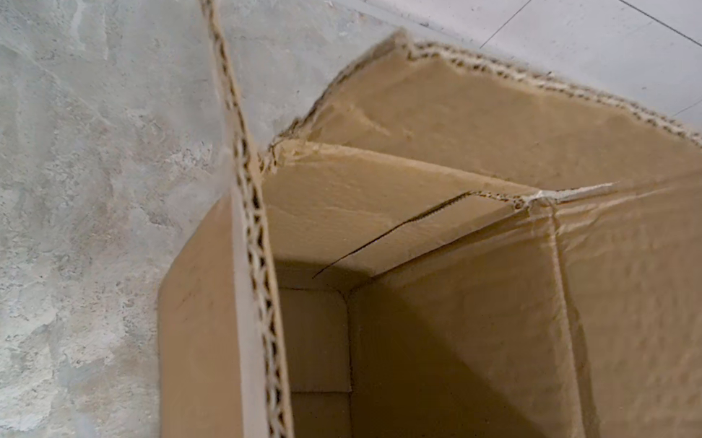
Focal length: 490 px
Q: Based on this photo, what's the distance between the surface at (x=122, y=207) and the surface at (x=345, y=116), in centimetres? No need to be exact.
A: about 19 centimetres
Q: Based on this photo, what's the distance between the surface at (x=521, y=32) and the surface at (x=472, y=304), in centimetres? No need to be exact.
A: about 38 centimetres
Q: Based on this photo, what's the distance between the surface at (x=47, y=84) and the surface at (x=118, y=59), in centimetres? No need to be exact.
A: about 5 centimetres
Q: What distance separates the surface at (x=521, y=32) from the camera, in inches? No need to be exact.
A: about 21 inches
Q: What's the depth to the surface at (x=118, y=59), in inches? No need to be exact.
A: about 12 inches
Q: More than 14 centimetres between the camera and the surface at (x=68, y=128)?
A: yes
